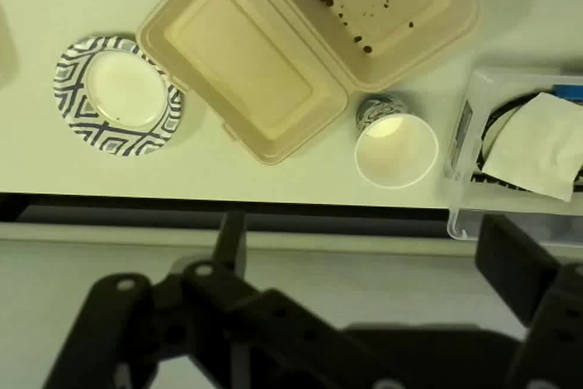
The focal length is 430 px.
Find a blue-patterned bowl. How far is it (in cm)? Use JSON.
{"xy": [120, 139], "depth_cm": 55.3}
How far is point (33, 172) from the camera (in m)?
0.619
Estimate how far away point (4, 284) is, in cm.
60.6
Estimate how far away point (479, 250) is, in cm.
16.0
